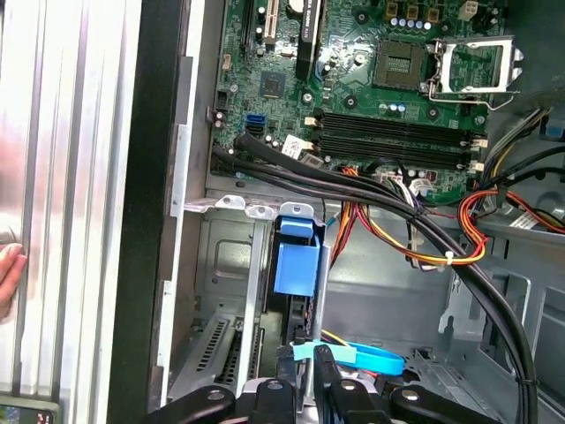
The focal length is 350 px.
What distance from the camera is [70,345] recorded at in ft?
1.149

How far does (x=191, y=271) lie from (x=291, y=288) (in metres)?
0.153

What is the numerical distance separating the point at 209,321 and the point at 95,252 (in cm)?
13.3

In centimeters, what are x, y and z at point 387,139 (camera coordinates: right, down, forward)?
(9.5, -6.9, 31.3)

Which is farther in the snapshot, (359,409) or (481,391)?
(481,391)

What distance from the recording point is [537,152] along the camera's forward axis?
0.323 metres

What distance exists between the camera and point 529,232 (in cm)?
23.7

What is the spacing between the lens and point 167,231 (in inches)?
6.54

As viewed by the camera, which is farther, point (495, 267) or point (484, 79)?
point (484, 79)

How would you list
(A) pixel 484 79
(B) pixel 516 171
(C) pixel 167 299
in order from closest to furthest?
(C) pixel 167 299, (A) pixel 484 79, (B) pixel 516 171

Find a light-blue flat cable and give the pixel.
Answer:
(371,357)

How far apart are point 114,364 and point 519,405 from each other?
9.19 inches

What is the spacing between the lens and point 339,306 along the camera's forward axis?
344 mm

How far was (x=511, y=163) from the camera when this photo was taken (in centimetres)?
32.0

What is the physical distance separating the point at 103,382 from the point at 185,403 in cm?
32.2

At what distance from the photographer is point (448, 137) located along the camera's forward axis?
1.016ft

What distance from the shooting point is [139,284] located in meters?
0.164

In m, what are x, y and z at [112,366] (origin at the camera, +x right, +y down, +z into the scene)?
(-0.083, 0.073, 0.168)
